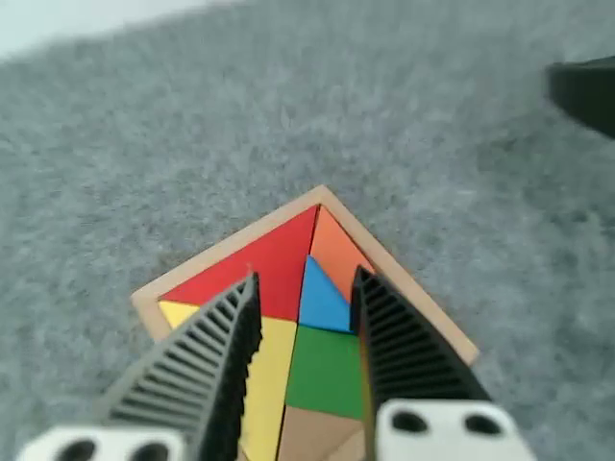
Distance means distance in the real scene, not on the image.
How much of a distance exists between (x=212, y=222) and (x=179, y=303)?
0.054m

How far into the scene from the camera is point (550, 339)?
0.696 feet

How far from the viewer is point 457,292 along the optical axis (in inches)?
8.85

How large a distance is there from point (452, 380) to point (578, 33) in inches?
14.98

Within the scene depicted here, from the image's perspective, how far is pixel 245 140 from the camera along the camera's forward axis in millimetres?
282

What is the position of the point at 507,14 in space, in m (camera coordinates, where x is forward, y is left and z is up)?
(0.366, -0.169, 0.183)

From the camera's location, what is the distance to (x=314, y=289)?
0.705 feet

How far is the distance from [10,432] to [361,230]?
0.188 m

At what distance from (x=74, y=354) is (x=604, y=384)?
0.248 metres

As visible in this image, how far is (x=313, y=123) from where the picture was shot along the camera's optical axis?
0.291 m

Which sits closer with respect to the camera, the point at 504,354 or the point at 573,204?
the point at 504,354

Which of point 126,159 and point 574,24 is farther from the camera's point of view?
point 574,24

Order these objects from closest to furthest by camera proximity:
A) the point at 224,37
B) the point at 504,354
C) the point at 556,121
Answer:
the point at 504,354 → the point at 556,121 → the point at 224,37

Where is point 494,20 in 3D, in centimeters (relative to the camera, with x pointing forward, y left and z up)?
(36.1, -15.6, 17.6)

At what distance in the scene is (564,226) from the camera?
0.246 m

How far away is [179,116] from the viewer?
11.55 inches

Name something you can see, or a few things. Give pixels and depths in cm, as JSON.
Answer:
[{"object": "wooden tray", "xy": [226, 245], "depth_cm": 22.8}]

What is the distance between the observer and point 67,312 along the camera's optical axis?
0.216m
